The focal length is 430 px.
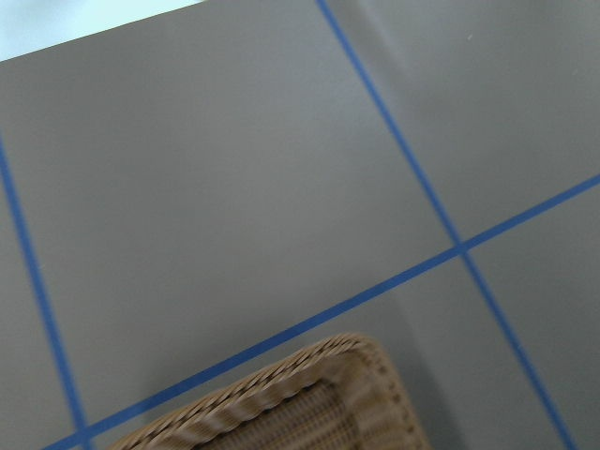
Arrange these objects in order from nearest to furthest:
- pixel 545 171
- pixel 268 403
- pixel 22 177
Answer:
pixel 268 403 < pixel 22 177 < pixel 545 171

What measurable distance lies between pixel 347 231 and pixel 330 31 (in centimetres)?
26.9

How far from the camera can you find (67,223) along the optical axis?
429 mm

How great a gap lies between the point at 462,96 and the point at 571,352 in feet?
1.08

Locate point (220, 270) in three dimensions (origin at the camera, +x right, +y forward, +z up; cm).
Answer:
(-8.0, 43.9, -4.4)

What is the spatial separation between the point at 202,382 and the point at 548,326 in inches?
14.65

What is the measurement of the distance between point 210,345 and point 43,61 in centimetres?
36.3

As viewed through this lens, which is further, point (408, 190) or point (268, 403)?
point (408, 190)

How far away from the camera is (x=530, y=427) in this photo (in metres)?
0.44

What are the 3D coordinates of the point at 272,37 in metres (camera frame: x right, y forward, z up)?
(-0.035, 0.540, 0.235)

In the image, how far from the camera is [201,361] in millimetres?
409

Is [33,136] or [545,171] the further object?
[545,171]

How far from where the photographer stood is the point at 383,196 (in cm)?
49.5

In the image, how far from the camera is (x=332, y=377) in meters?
0.41

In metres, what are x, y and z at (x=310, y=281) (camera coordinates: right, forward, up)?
(0.011, 0.450, -0.057)

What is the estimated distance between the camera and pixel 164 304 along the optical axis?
420mm

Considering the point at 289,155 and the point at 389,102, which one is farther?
the point at 389,102

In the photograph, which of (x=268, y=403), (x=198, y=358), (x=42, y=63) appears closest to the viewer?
(x=268, y=403)

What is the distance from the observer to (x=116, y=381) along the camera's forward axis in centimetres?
39.2

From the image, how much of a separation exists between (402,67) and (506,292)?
0.997 ft

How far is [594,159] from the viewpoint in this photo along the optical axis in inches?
22.07

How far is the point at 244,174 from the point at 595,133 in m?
0.47

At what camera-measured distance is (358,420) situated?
1.326 feet
